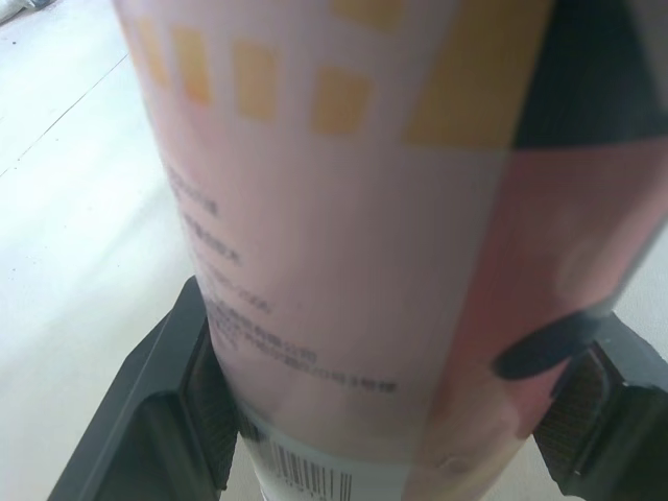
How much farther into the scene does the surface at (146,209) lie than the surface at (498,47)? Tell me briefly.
15.9 cm behind.
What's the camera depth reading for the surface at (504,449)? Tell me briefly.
Roughly 6.3 cm from the viewpoint.
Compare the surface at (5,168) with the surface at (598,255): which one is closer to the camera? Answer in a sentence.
Pretty sure it's the surface at (598,255).
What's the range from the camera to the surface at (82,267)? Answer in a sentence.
The depth is 17.7 cm.
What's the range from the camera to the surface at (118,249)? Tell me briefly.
Approximately 17.9 cm.
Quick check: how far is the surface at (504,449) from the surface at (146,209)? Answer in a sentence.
I'd say 18.0 cm.
